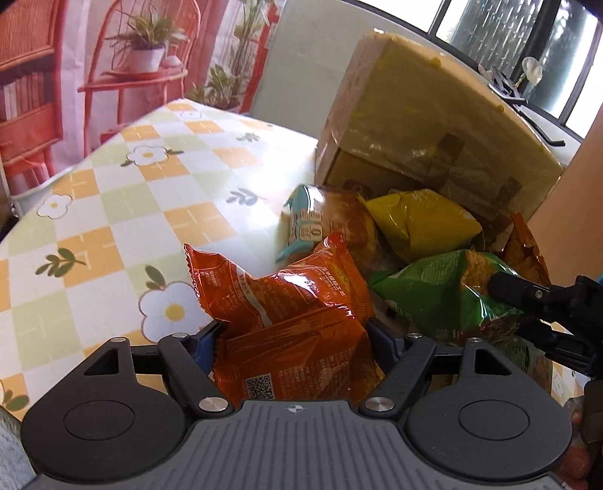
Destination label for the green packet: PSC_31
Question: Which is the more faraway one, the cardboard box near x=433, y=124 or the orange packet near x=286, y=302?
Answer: cardboard box

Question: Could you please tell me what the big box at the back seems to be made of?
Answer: Cardboard, with clear tape

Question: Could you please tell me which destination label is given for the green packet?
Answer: PSC_31

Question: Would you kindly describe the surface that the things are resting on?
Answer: They are on a table with a checked, floral covering.

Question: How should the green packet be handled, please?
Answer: Please grip it gently so that the wrapper doesn't tear and the contents aren't crushed.

